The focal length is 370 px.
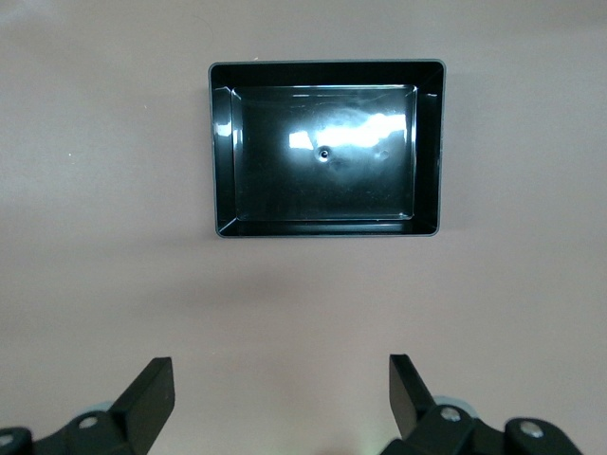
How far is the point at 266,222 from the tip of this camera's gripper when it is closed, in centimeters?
47.0

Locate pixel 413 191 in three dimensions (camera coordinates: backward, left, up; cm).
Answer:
(-60.8, -17.9, 6.3)

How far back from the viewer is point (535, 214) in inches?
24.08

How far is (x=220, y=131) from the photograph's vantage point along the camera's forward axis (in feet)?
1.837

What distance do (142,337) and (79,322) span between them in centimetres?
11.9

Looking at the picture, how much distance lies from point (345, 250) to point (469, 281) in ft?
0.725

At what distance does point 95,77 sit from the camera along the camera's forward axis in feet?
1.940

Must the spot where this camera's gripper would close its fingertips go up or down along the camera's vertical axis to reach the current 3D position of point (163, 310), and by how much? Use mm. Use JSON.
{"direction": "down", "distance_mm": 86}

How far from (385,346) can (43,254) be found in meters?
0.629

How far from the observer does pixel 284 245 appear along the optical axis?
24.88 inches

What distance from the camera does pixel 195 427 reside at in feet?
2.276

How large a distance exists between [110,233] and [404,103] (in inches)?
21.32

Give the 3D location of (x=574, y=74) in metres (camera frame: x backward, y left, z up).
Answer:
(-0.574, -0.423, 0.244)

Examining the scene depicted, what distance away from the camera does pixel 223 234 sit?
1.810 feet

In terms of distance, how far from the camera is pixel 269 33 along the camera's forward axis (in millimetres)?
576

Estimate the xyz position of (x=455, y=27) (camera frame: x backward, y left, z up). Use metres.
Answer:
(-0.567, -0.233, 0.315)

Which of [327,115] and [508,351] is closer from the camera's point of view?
[327,115]

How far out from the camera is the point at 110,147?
23.97 inches

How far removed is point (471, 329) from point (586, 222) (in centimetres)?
26.2

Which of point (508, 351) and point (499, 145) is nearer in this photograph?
point (499, 145)

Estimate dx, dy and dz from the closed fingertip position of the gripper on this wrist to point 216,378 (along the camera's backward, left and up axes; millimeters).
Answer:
(-512, 154, -217)

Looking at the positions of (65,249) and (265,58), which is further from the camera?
(65,249)

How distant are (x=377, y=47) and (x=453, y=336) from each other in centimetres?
50.7

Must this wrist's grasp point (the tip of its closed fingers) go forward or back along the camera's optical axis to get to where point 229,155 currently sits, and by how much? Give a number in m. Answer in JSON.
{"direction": "forward", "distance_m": 0.427}

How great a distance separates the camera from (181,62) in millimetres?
585
